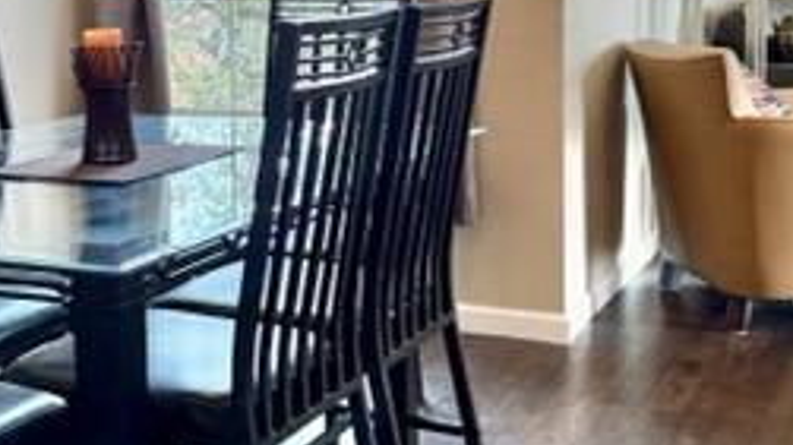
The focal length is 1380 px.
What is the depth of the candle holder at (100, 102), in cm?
272.1
